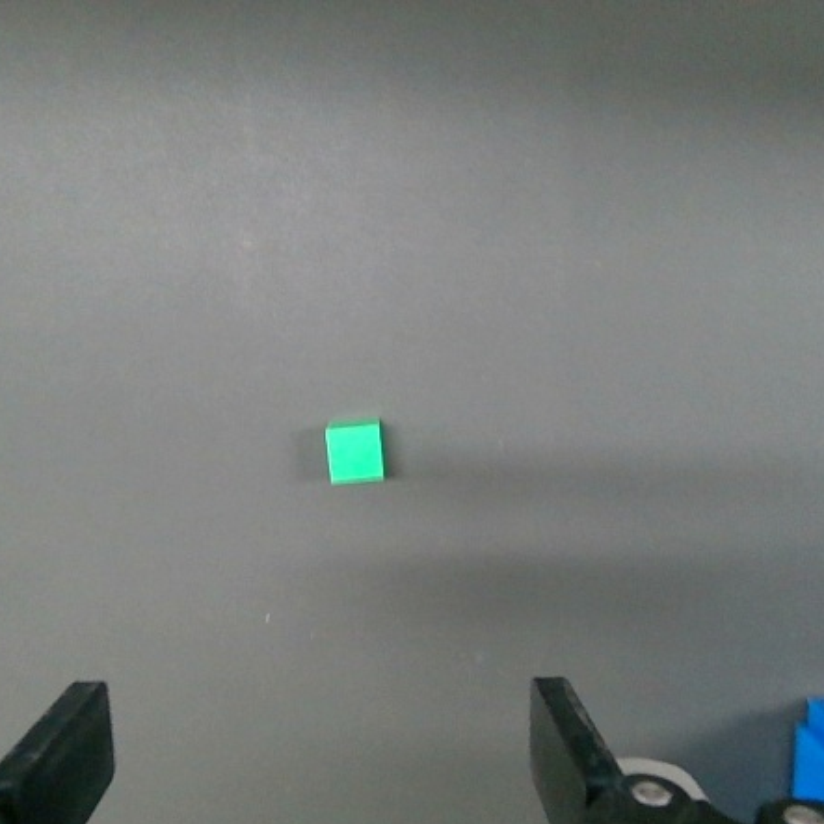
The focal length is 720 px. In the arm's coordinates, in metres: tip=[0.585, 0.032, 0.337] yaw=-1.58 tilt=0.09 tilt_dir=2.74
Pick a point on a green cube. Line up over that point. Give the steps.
Green cube: at (352, 441)
Where the gripper would land: (370, 461)
Error right in the image ≈ -0.013 m
Error up in the image ≈ 0.014 m
Image right, in the arm's axes = (cos(yaw), sin(yaw)) = (cos(-1.58), sin(-1.58)) = (-0.009, -1.000)
Image up, in the arm's axes = (-sin(yaw), cos(yaw)) = (1.000, -0.009)
Move = error right × image right + error up × image up = -0.013 × (-0.009, -1.000) + 0.014 × (1.000, -0.009) = (0.014, 0.013) m
Goal = tip + move = (0.585, 0.032) + (0.014, 0.013) = (0.599, 0.045) m
Distance to move = √(0.014² + 0.013²) = 0.019 m
Lined up before the move (within 0.02 m)? 0.019 < 0.02, so yes
